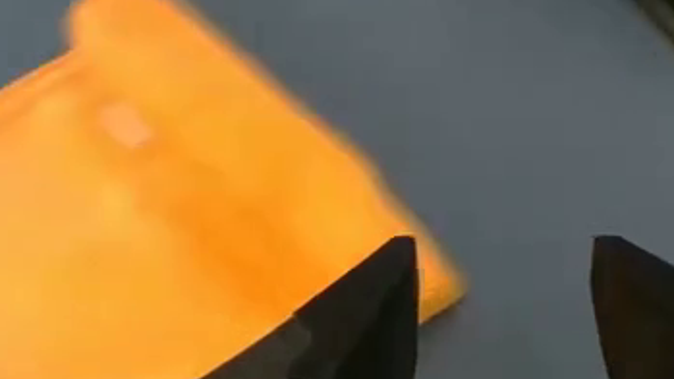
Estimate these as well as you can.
**Is pixel 360,231 less than 400 mm away from where the picture was taken? True or false?**
true

**What's the z-distance of pixel 80,211 from the camera? Roughly is fine.**
about 194 mm

**what is distance of pixel 572,308 to the camera
Roughly is fine.**
about 168 mm

**Give me the depth of pixel 557,192. Roughly is fine.**
about 187 mm

**How far away does pixel 541,250 sit from the point where this was shot? Roughly is fine.**
about 179 mm

**Report the depth value at pixel 555,223. Roughly is fine.**
about 182 mm

**What's the depth of pixel 582,358 in this frame? Roughly is fine.**
about 161 mm

